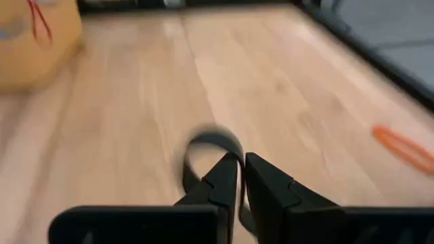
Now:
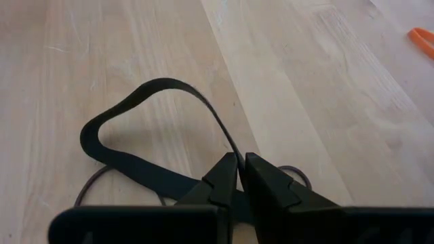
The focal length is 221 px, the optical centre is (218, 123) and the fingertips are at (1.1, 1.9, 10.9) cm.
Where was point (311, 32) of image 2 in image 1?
[295, 129]
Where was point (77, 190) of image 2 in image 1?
out of view
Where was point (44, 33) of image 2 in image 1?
[99, 140]
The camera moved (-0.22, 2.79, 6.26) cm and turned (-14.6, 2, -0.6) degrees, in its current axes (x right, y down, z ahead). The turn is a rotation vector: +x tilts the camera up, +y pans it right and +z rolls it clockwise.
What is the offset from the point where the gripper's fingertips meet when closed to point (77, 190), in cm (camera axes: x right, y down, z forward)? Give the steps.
In image 1: out of view, so can't triangulate
Estimated depth ≈ 12.6 cm
Right of the camera = (x − centre x) × depth / focal length = (77 − 218) × 12.6 / 221 = -8.0 cm
Down from the camera = (y − centre y) × depth / focal length = (190 − 123) × 12.6 / 221 = 3.8 cm
From the fingertips = (right, down, depth) − fingertips = (-8.0, 3.8, 12.6) − (1.1, 1.9, 10.9) = (-9.1, 1.9, 1.7) cm
Between the fingers? no
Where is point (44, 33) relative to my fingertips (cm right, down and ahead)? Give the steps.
In image 1: (99, 140)
Lens distortion: small
With the camera's turn undone = (99, 140) rotated by (14.6, -2, 0.6) degrees = (87, 82)
Parallax in y = 82 − 33 = 49 px
Pixels from centre = 82 − 123 = -41 px
Depth = (focal length × move down − pixels from centre × move ahead) / parallax = (221 × 2.79 − (-41) × 6.26) / 49 = (616.59 − (-256.66)) / 49 = 873.25 / 49 = 17.8 cm
Right of the camera ≈ -14.2 cm
Down from the camera ≈ -7.4 cm
From the fingertips = (right, down, depth) − fingertips = (-14.2, -7.4, 17.8) − (1.1, 1.9, 10.9) = (-15.3, -9.3, 6.9) cm
Between the fingers? no
